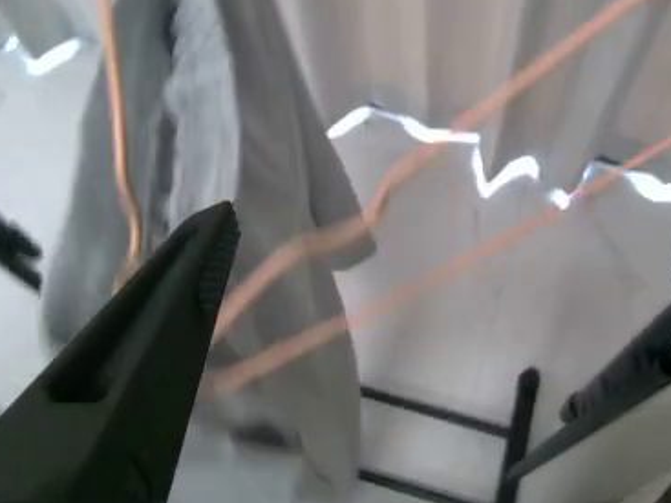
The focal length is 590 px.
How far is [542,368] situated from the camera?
1.145 m

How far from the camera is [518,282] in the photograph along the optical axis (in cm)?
123.0

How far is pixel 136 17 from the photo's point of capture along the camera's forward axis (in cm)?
29.6

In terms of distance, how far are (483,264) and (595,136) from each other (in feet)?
1.148

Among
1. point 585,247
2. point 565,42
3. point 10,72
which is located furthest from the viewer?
point 10,72

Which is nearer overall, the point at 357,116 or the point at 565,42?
the point at 565,42

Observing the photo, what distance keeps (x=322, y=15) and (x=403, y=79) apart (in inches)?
9.18

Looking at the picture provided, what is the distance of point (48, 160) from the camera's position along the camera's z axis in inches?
59.30

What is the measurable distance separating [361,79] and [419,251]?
1.359 feet

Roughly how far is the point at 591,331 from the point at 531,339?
4.93 inches

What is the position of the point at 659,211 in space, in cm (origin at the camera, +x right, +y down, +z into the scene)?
(72.4, -9.0, 125.6)

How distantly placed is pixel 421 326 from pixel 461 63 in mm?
547

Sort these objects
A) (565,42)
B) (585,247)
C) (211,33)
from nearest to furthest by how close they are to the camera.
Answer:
1. (211,33)
2. (565,42)
3. (585,247)

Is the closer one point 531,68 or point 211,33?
point 211,33

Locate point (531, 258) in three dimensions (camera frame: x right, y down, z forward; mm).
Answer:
(420, 15, 1249)

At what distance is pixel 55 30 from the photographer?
1.608 metres

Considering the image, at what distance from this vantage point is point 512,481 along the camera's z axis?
104.0 cm

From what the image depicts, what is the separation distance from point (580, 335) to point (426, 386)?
0.330 meters

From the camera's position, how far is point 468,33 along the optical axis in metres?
1.124

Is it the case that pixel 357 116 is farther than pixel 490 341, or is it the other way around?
pixel 357 116

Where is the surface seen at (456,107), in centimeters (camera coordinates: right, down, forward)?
(27.2, -32.9, 132.1)

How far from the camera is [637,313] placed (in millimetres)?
1165

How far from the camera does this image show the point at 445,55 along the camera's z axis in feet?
3.897
